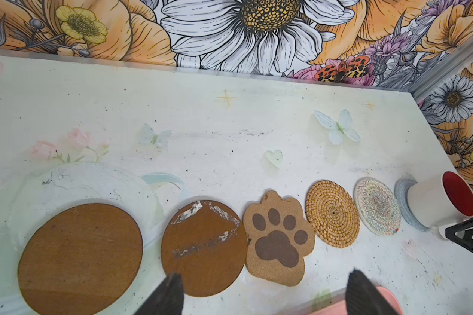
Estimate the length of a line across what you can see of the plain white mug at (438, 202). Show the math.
Real size: about 11.5 cm
Edges: (411, 212), (471, 190)
Apparent size = sqrt((471 - 411)^2 + (212 - 190)^2) = 64 px
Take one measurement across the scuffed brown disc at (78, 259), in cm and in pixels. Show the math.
Real size: about 10.8 cm
Edges: (46, 222), (114, 301)
Apparent size = sqrt((114 - 46)^2 + (301 - 222)^2) = 104 px
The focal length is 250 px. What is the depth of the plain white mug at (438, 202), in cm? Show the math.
Depth = focal length * real size / apparent size = 250 * 11.5 / 64 = 44.9 cm
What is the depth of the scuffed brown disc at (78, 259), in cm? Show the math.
Depth = focal length * real size / apparent size = 250 * 10.8 / 104 = 26.0 cm
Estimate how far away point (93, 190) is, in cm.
31.4
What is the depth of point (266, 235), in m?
0.364
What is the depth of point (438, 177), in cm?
45.6
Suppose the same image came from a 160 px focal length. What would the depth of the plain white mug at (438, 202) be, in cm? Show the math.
Depth = focal length * real size / apparent size = 160 * 11.5 / 64 = 28.8 cm
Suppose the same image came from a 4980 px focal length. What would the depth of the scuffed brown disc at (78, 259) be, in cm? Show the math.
Depth = focal length * real size / apparent size = 4980 * 10.8 / 104 = 517.2 cm
